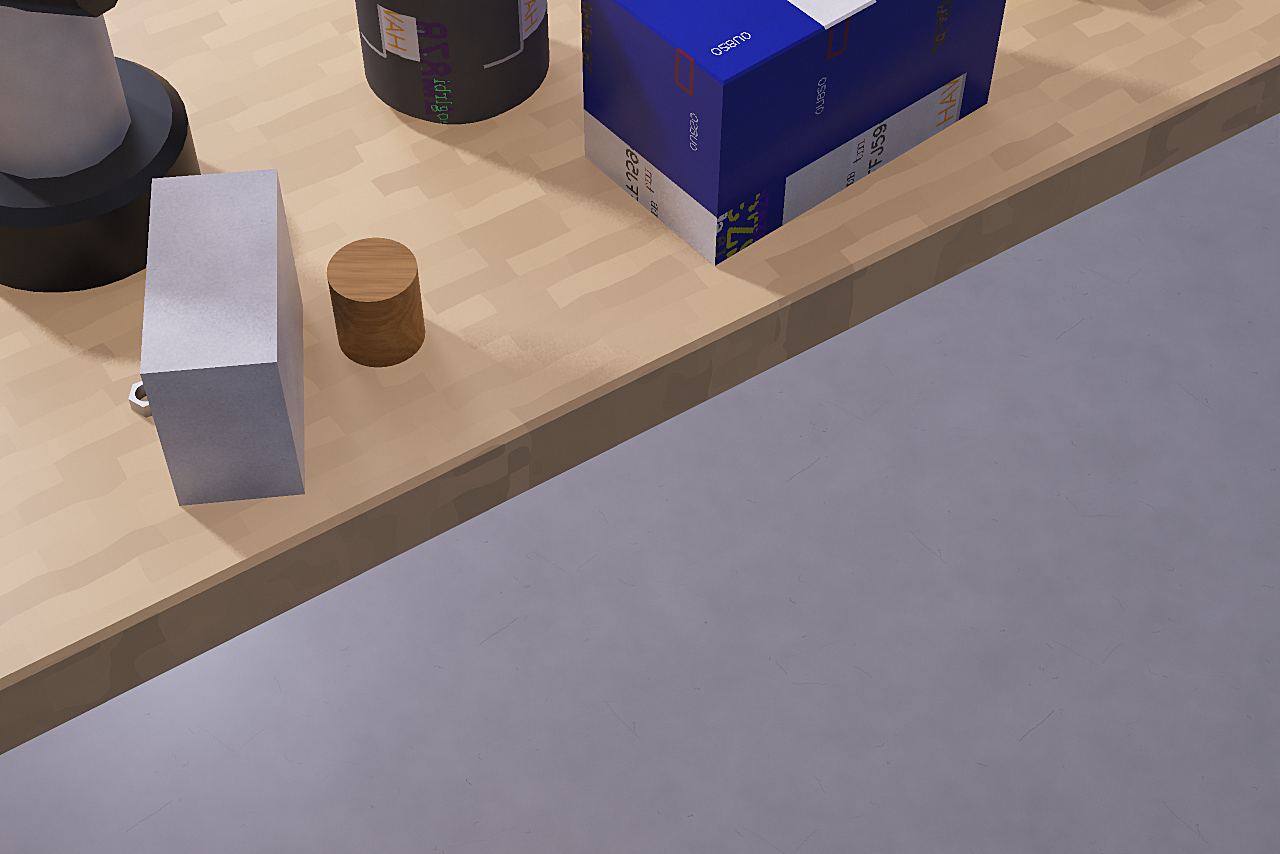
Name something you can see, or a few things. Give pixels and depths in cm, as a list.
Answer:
- block [224, 337]: 49.3 cm

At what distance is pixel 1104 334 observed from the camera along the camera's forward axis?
1645 mm

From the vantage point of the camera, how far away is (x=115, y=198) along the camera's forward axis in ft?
1.83

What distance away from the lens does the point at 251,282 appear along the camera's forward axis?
0.51 meters

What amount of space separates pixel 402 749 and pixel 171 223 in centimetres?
90.8

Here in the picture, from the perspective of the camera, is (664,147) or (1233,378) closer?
(664,147)

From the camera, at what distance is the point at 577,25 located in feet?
2.17

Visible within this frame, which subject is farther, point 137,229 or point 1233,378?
point 1233,378

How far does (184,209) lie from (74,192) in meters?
0.05

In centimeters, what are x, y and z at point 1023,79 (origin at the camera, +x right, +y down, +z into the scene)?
(13.0, -11.8, 64.5)

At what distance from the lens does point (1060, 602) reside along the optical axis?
146.4 cm

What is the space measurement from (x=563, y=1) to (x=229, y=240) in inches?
7.99

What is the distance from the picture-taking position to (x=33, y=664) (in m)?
0.49

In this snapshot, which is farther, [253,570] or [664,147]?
[664,147]

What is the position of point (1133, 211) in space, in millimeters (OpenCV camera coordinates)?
(451, -197, 1743)

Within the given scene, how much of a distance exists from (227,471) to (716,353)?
151 millimetres

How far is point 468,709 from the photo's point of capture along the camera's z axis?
140.1 centimetres

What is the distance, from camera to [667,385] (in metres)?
0.57
